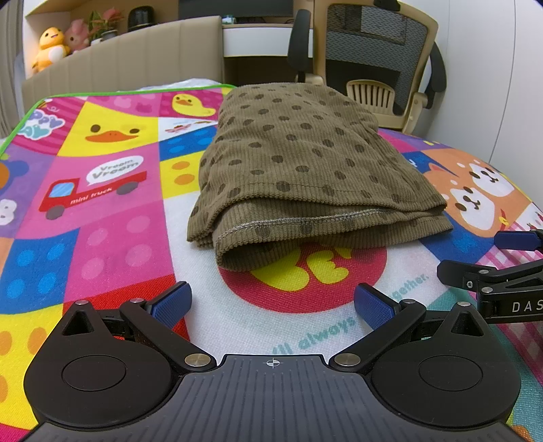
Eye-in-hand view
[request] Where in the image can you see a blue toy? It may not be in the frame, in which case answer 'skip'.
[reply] skip
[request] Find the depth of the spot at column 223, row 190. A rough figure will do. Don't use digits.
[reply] seventeen centimetres
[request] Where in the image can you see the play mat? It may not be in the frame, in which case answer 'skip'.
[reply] column 101, row 217
